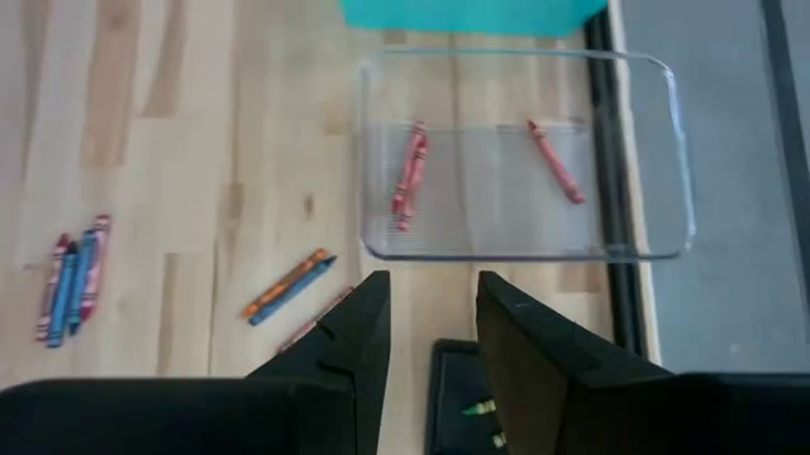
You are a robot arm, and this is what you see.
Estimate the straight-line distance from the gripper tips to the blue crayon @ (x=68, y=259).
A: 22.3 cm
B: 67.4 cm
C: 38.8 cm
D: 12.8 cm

C

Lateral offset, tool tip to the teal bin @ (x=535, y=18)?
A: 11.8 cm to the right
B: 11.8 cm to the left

A

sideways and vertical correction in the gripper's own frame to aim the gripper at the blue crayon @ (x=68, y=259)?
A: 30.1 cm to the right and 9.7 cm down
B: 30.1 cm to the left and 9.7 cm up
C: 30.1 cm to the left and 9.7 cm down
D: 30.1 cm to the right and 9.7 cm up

C

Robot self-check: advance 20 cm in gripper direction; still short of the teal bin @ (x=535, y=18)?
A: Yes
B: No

A

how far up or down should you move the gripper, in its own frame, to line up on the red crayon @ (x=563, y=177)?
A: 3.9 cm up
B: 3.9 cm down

B

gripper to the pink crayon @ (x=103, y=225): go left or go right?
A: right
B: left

B

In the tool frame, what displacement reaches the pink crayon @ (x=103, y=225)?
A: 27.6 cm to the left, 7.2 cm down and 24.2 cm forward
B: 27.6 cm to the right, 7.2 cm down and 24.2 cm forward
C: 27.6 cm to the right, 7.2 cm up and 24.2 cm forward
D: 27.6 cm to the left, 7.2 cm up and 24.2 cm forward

A

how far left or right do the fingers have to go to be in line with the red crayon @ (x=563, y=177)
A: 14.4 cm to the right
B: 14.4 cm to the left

A

